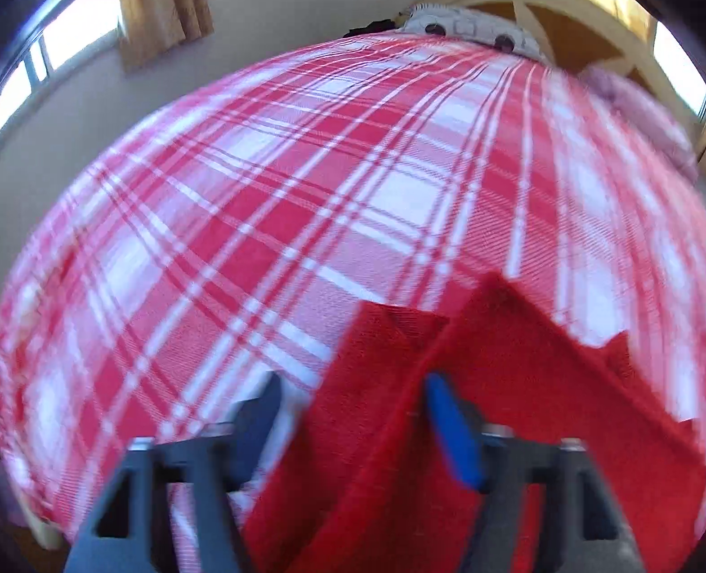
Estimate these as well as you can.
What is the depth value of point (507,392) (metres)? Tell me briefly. 0.109 m.
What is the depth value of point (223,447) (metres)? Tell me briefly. 0.062 m.
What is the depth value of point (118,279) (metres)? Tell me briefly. 0.160 m.
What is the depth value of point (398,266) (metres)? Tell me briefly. 0.156 m.
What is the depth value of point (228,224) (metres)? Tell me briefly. 0.180 m.
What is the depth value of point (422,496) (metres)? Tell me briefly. 0.089 m.
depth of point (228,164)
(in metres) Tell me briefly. Close to 0.220 m.
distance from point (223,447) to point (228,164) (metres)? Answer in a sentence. I get 0.237 m.
